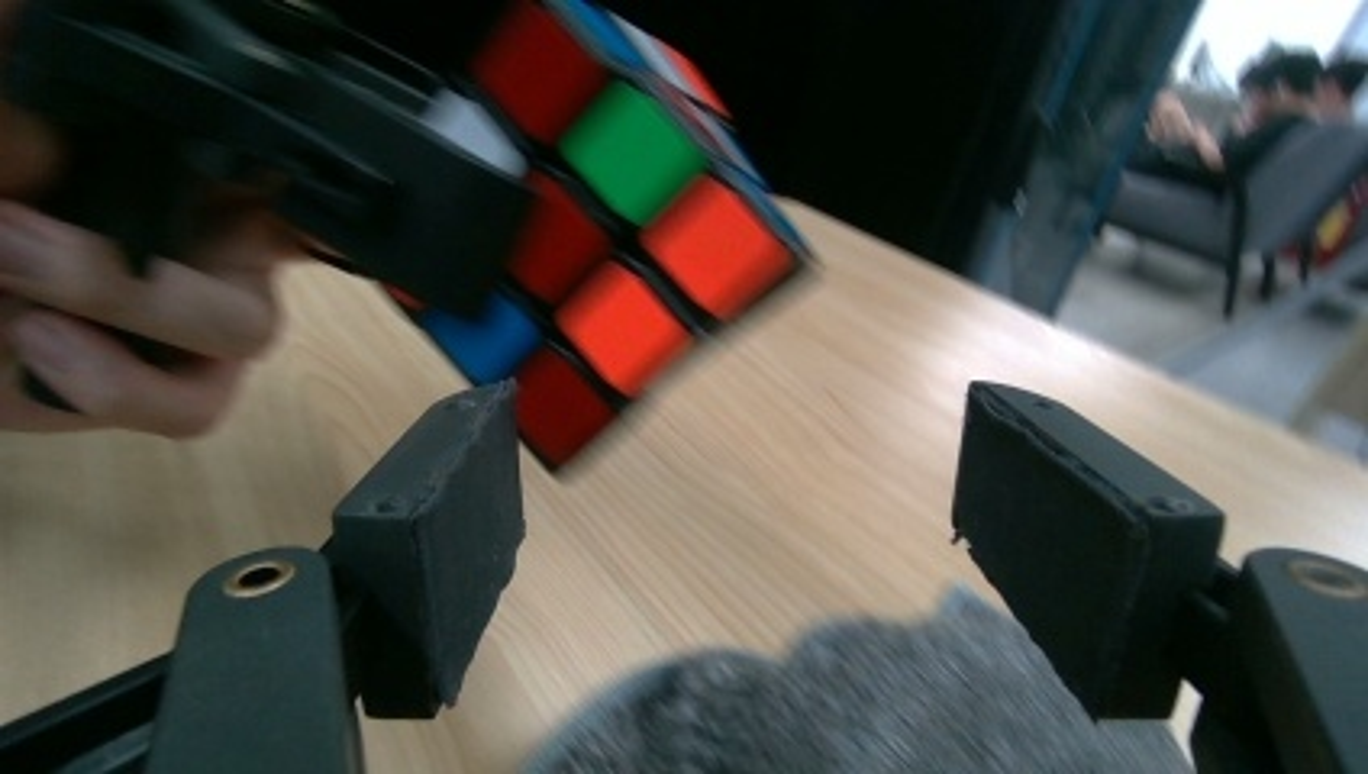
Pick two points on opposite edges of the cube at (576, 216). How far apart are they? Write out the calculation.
Real size ≈ 5.5 cm
Edge pixels: (470, 88), (691, 354)
Size in the image = √((691 - 470)² + (354 - 88)²) = 346 px
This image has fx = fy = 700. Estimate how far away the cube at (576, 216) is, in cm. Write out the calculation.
Distance = focal length × real size / size in the image = 700 × 5.5 / 346 = 11.1 cm
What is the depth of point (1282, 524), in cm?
32.6
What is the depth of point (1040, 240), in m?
1.749
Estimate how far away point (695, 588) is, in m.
0.236
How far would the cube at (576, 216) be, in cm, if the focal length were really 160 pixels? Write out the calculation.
Distance = focal length × real size / size in the image = 160 × 5.5 / 346 = 2.5 cm
